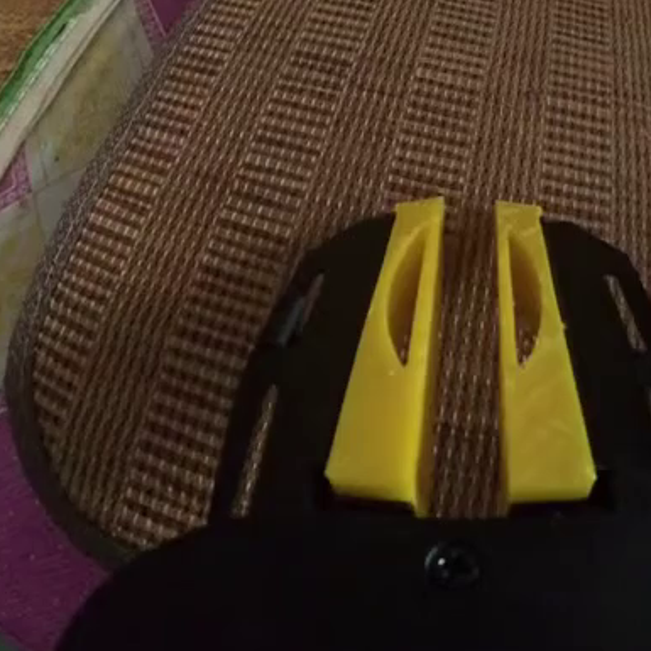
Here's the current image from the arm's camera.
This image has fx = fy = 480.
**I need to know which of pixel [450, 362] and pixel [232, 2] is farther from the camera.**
pixel [232, 2]

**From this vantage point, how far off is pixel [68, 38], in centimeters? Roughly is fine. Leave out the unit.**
26

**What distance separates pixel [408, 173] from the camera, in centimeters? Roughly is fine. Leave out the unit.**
20

